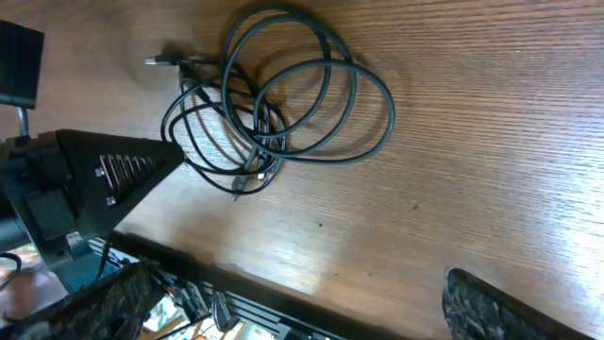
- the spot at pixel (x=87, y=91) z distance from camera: 33.4 centimeters.
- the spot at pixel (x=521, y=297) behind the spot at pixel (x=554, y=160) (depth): 5.6 centimeters.
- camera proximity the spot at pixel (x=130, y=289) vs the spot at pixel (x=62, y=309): The spot at pixel (x=62, y=309).
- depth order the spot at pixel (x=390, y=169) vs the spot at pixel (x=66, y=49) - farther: The spot at pixel (x=66, y=49).
